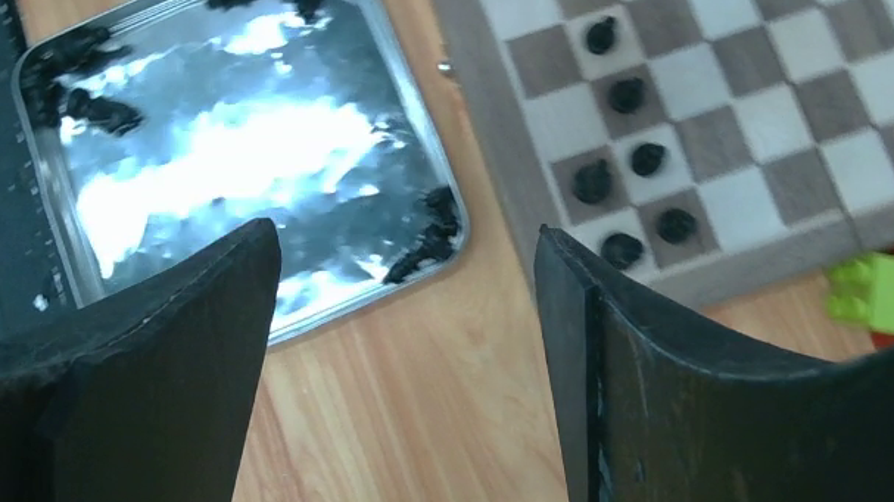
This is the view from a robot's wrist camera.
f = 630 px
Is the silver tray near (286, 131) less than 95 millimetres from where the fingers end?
No.
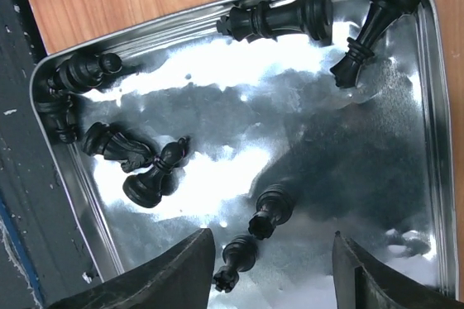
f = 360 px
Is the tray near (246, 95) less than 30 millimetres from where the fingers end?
No.
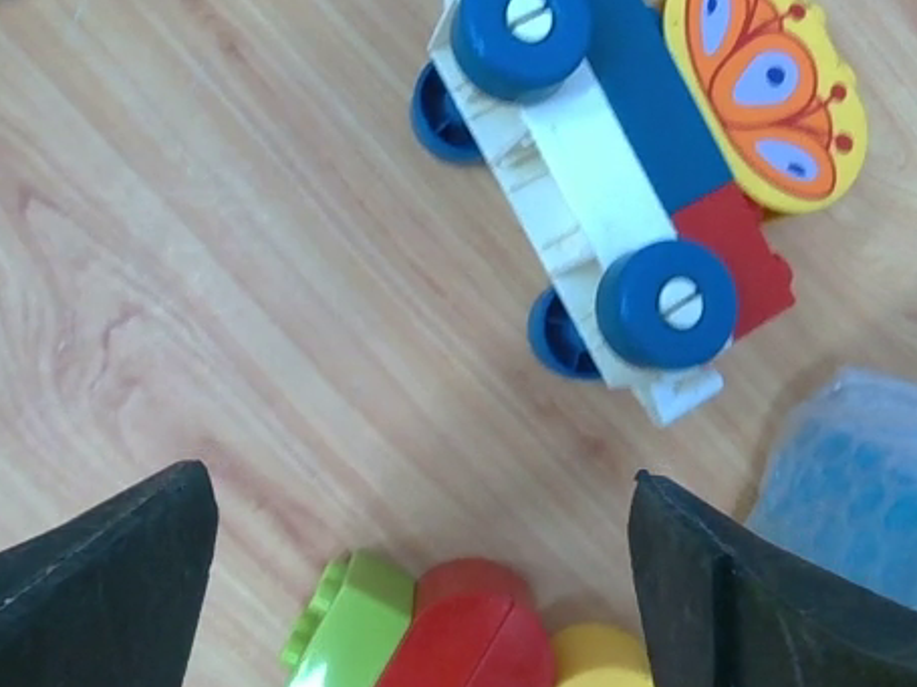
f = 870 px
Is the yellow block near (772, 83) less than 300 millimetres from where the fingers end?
Yes.
